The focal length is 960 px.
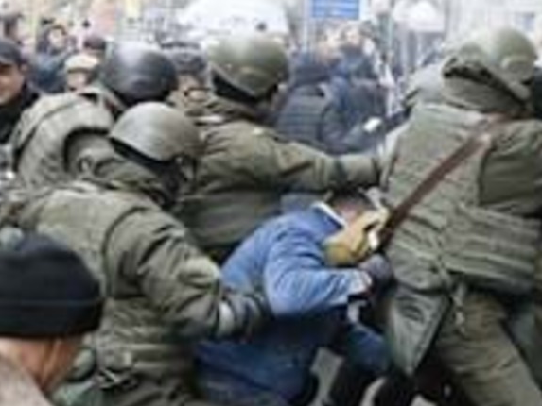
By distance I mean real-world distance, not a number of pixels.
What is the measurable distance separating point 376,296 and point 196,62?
10.3 ft

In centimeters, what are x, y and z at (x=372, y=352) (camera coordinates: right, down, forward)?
(38, 55, 360)

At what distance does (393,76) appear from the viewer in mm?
16176

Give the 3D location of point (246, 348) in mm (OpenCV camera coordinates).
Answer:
(-64, 456, 3125)

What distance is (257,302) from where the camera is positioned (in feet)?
9.50

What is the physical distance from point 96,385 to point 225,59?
154cm

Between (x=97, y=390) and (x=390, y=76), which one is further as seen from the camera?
(x=390, y=76)

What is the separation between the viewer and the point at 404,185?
342cm

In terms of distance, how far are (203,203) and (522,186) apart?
134cm

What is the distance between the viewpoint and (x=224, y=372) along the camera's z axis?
3.15 metres

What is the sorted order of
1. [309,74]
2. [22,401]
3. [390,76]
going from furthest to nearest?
[390,76], [309,74], [22,401]

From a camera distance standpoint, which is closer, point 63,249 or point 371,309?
point 63,249

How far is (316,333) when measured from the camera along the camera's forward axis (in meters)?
3.15

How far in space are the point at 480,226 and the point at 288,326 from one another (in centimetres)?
72

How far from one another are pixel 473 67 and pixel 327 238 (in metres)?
0.79

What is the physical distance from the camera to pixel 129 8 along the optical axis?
39.6 m

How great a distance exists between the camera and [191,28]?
20.5 metres

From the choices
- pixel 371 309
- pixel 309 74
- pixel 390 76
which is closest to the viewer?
pixel 371 309

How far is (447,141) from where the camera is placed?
10.8ft

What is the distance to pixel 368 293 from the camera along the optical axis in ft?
10.7

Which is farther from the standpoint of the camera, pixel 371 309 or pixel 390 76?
pixel 390 76

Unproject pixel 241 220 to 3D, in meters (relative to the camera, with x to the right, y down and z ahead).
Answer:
(-0.10, 0.07, 3.90)

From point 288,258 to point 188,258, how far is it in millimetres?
390
